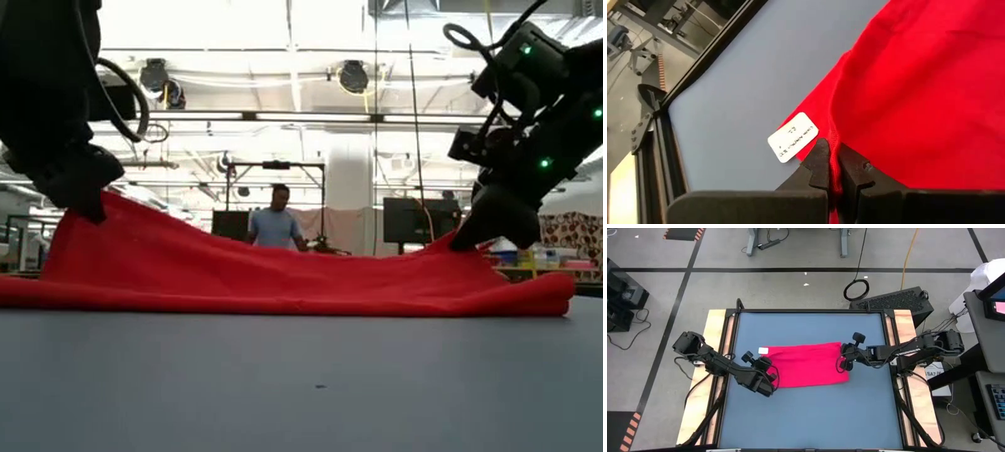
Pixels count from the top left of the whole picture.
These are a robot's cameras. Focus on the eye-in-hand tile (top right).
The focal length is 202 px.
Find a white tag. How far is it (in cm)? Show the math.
Pixel: (792, 137)
Edges: (774, 152), (812, 122)
Span in the image = √((812 - 774)² + (152 - 122)²) = 48 px
Actual span ≈ 5.6 cm
Distance from the camera = focal length × actual span / span in the image = 202 × 5.6 / 48 = 23.6 cm
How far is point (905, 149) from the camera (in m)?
0.158
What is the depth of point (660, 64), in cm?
274.4
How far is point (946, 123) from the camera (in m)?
0.152
